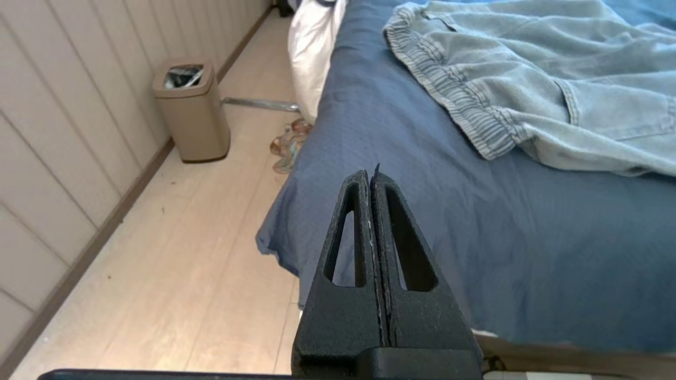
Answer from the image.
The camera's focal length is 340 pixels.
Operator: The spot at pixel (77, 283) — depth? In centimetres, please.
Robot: 98.2
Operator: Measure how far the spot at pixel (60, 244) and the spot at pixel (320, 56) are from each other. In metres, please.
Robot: 0.881
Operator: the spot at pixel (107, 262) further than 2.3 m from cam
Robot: no
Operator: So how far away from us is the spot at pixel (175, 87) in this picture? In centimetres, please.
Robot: 114.7
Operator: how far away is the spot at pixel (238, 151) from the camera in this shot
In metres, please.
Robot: 1.315
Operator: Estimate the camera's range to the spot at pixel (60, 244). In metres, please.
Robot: 0.934
